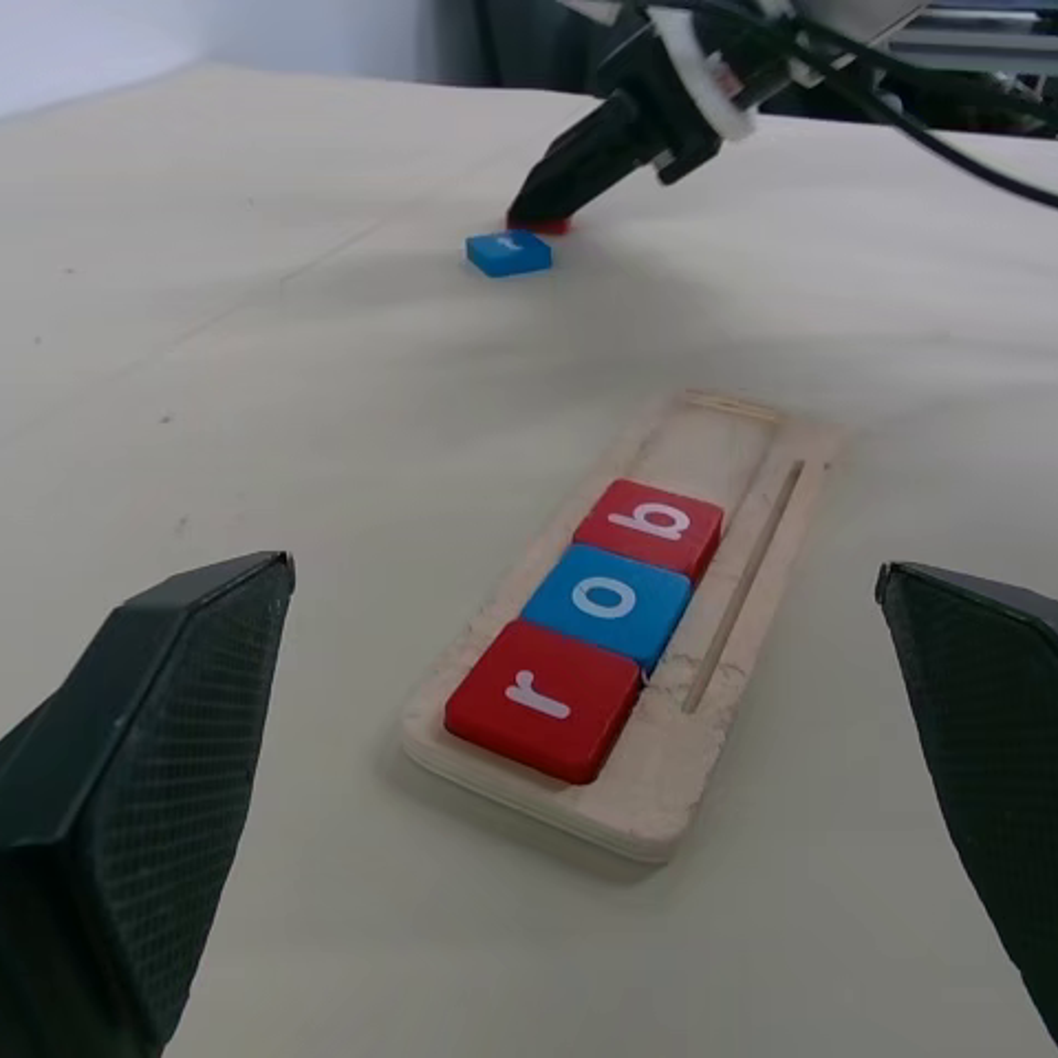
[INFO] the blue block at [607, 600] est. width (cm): 3.3
